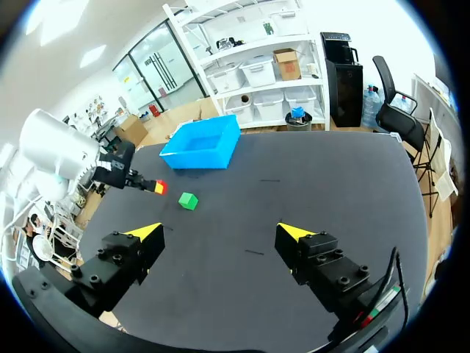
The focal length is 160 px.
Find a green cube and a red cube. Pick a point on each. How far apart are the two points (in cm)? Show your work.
Green cube: at (189, 199), depth ≈ 35.2 cm
Red cube: at (160, 187), depth ≈ 35.3 cm
Gap across the image ≈ 7.8 cm
Depth gap = 35.3 - 35.2 = 0.1 cm
Straight-line distance = sqrt(gap across the image^2 + depth gap^2) = sqrt(7.8^2 + 0.1^2) = 7.8 cm
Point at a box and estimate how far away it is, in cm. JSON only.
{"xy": [201, 151], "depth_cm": 39.2}
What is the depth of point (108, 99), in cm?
340.5
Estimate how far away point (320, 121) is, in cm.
127.4
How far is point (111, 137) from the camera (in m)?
3.207
